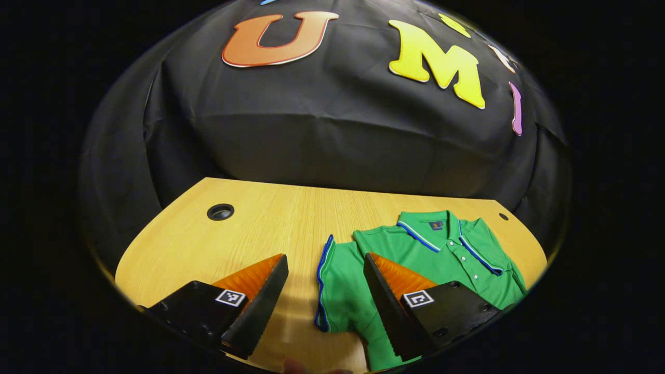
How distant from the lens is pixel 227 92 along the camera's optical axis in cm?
26.7

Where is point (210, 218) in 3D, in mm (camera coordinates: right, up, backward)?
(-205, -56, -225)

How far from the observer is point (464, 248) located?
0.701 ft

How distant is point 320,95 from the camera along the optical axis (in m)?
0.30

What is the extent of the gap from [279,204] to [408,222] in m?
0.25

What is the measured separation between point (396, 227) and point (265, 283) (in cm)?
24.5

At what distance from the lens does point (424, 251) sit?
0.22 m

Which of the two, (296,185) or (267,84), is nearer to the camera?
(267,84)

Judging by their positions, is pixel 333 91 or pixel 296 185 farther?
pixel 296 185

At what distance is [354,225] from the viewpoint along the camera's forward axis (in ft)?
0.91

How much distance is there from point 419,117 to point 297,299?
44.9 cm

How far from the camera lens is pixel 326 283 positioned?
0.16 m

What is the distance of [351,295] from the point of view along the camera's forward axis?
145 millimetres

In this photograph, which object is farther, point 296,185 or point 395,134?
point 296,185

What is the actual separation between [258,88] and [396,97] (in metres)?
0.31

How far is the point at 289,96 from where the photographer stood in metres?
0.29

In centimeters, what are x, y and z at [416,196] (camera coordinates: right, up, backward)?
(23.9, -2.1, -41.9)
